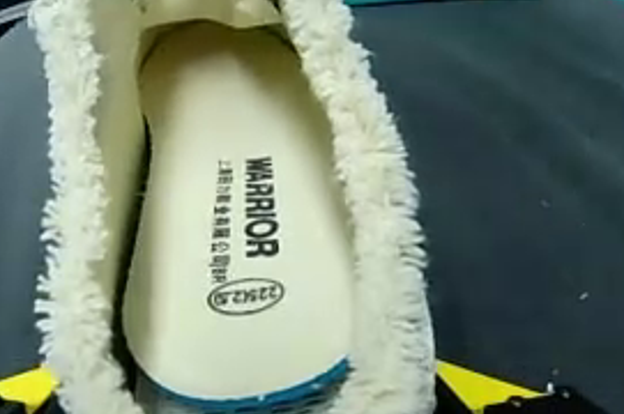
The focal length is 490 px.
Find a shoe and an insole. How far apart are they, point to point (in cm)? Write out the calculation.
Shoe: pixel (233, 318), depth ≈ 8.9 cm
Insole: pixel (240, 265), depth ≈ 9.9 cm
Offset in the image plane ≈ 0.9 cm
Depth offset = 9.9 − 8.9 = 1.0 cm
Distance = √(offset in the image plane² + depth offset²) = √(0.9² + 1.0²) = 1.3 cm
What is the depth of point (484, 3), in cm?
37.1
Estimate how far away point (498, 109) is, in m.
0.211
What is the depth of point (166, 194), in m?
0.117
